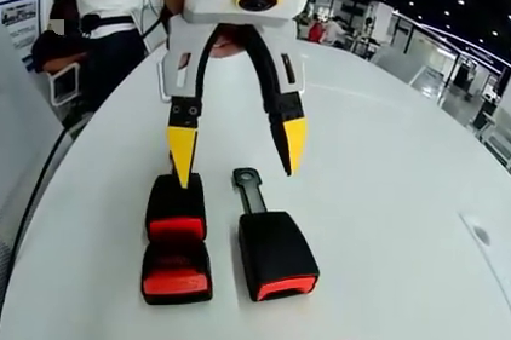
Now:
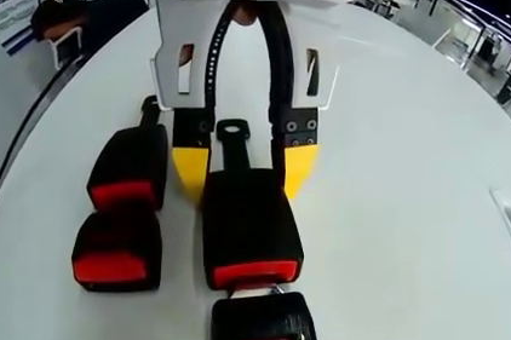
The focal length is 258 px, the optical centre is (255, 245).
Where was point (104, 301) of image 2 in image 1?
[162, 313]
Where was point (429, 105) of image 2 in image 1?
[405, 145]
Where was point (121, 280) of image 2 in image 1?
[183, 292]
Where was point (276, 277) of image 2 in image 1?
[299, 290]
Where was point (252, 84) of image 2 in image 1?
[258, 137]
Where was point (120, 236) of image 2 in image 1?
[183, 258]
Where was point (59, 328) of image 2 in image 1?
[117, 338]
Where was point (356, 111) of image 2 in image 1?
[344, 158]
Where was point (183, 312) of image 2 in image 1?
[230, 318]
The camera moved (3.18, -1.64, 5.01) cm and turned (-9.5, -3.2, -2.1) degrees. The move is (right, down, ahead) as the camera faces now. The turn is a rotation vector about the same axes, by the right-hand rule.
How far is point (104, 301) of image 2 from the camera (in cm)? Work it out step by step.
In image 1: (162, 313)
Lens distortion: too large to triangulate
Estimated depth ≈ 13.5 cm
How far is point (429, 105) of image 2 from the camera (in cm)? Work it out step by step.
In image 1: (405, 145)
Lens distortion: too large to triangulate
Estimated depth ≈ 29.8 cm
